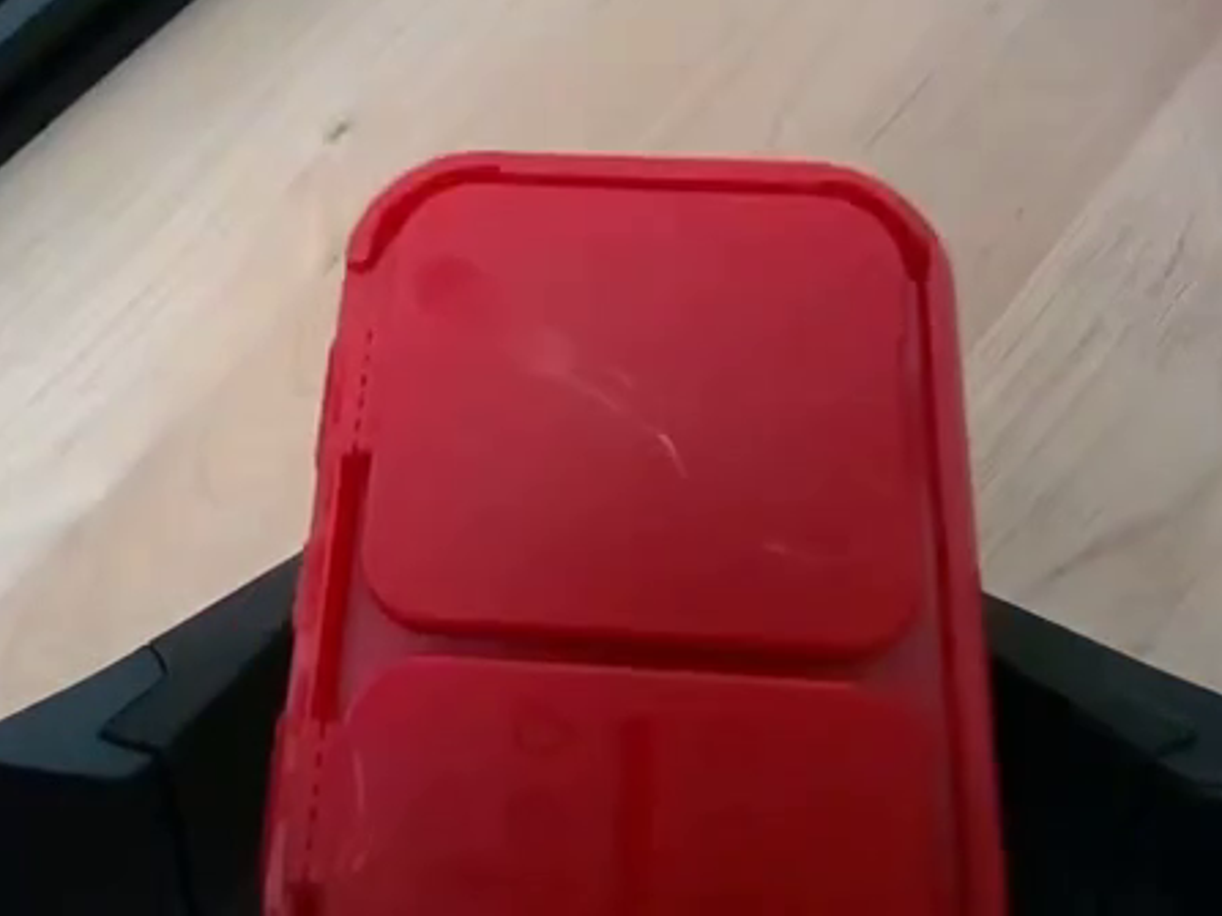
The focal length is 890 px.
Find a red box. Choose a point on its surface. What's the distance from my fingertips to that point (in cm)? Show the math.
Where the fingertips would meet: pixel (589, 588), depth: about 11.0 cm
Red box: pixel (638, 693), depth: about 5.7 cm
Forward = object depth - fingertip depth = 5.7 - 11.0 = -5.3 cm
Right of the fingertips: about -0.2 cm
Down from the fingertips: about -0.2 cm
Distance = sqrt(forward^2 + right^2 + down^2) = sqrt((-5.3)^2 + (-0.2)^2 + (-0.2)^2) = 5.3 cm
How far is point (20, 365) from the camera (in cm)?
15.4
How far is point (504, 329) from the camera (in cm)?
6.4
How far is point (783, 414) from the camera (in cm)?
6.1
